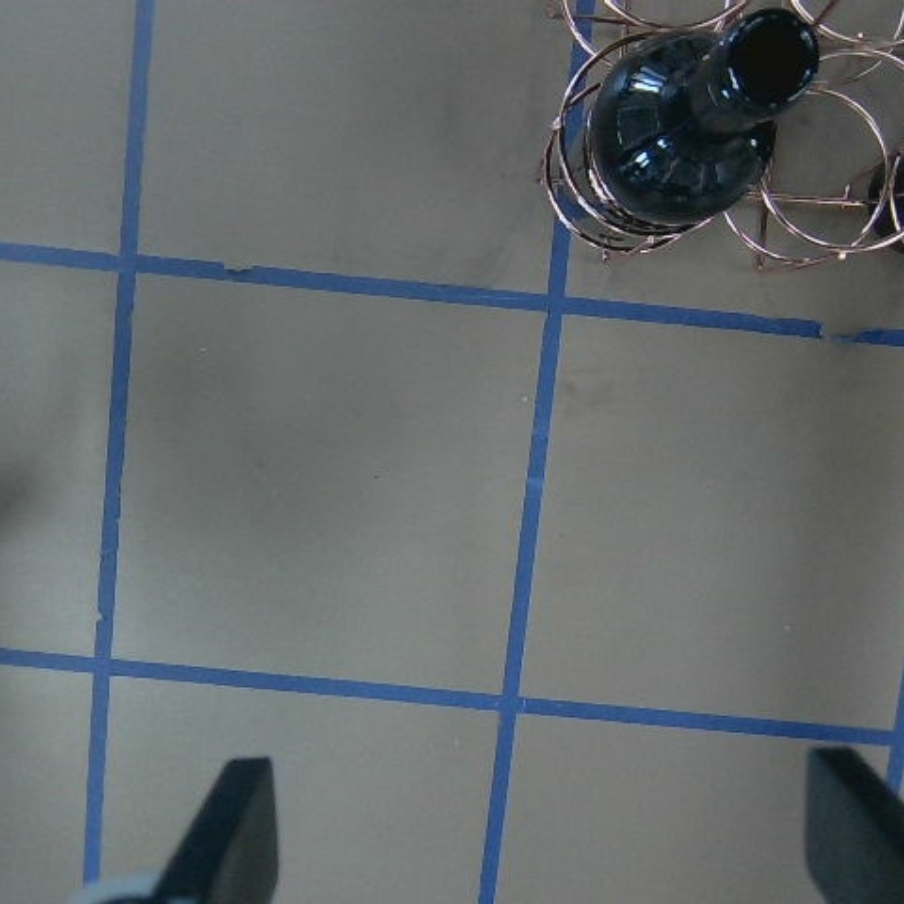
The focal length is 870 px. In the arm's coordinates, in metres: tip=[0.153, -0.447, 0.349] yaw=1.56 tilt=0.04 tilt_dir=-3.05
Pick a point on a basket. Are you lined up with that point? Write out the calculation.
Basket: pixel (840, 177)
Where the gripper would land: (494, 518)
Offset right in the image ≈ 0.199 m
Offset up in the image ≈ 0.190 m
Image right, in the arm's axes = (cos(yaw), sin(yaw)) = (cos(1.56), sin(1.56)) = (0.011, 1.000)
Image up, in the arm's axes = (-sin(yaw), cos(yaw)) = (-1.000, 0.011)
Move = offset right · image right + offset up · image up = 0.199 · (0.011, 1.000) + 0.190 · (-1.000, 0.011) = (-0.188, 0.201) m
New position = tip + move = (0.153, -0.447) + (-0.188, 0.201) = (-0.035, -0.246) m
Distance to move = √((-0.188)² + 0.201²) = 0.275 m
Lined up (within 0.02 m)? 0.275 ≥ 0.02, so no
